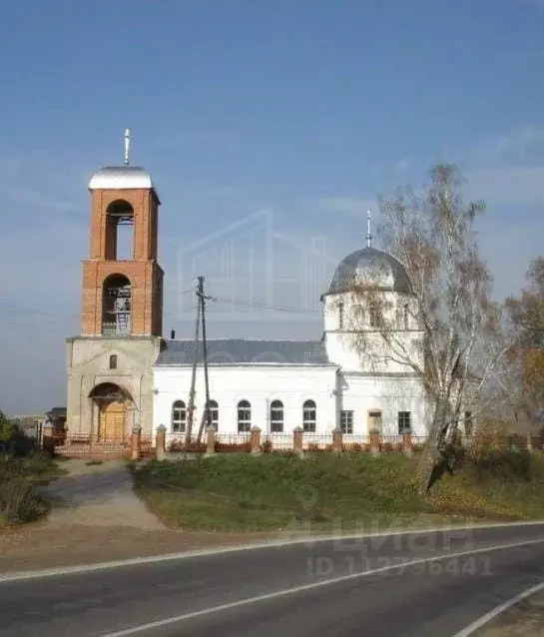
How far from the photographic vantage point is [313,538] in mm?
20500

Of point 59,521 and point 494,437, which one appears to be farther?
point 494,437

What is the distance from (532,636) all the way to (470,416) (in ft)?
83.4

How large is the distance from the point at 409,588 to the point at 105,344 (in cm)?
3082

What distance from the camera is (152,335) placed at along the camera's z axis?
41.9 metres

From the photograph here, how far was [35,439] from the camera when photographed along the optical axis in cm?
3831

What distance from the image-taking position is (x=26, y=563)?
15203 mm

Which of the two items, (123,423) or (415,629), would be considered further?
(123,423)

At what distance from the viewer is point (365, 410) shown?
4319 centimetres

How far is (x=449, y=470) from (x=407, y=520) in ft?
37.4

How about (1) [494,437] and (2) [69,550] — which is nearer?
(2) [69,550]

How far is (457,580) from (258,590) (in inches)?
145

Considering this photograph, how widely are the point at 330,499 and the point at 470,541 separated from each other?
32.2 feet

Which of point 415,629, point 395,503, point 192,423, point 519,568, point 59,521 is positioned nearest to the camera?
point 415,629

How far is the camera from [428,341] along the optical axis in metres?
33.4

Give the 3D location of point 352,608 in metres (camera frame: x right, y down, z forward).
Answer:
(1.06, 3.78, 10.80)

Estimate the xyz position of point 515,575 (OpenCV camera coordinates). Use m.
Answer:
(4.29, 4.53, 14.57)

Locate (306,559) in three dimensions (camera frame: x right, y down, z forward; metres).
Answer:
(0.68, 4.69, 16.09)

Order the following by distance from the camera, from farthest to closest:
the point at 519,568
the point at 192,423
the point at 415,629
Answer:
the point at 192,423
the point at 519,568
the point at 415,629

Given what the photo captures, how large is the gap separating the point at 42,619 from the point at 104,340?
32310mm

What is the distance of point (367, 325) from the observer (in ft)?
111

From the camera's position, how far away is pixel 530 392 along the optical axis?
41594 mm

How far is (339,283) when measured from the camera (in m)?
45.6
